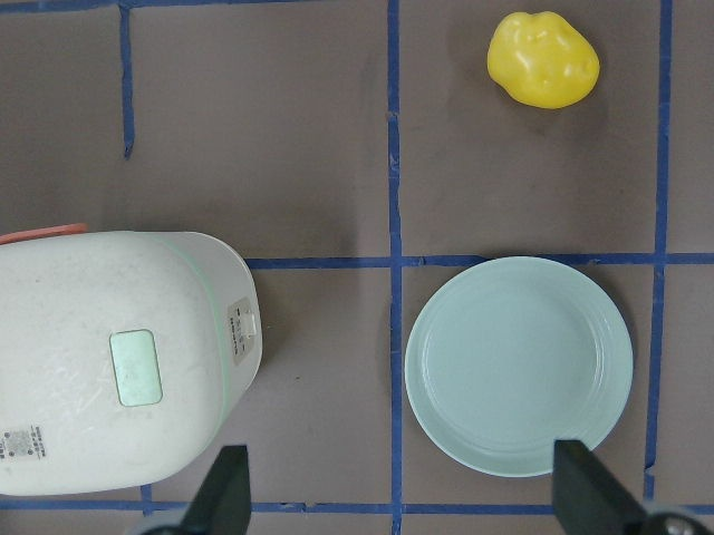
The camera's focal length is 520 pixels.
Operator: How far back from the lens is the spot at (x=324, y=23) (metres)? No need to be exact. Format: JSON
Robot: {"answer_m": 0.46}
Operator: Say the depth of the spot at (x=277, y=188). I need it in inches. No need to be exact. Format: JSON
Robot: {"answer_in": 19}
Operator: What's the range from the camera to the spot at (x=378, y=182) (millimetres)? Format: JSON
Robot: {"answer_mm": 475}
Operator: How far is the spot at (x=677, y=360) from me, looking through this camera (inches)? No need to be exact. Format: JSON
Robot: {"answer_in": 19}
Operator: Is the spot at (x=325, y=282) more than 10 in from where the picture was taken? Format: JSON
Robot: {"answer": true}
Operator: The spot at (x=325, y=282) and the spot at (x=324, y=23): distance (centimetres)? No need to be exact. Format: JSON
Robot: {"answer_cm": 23}
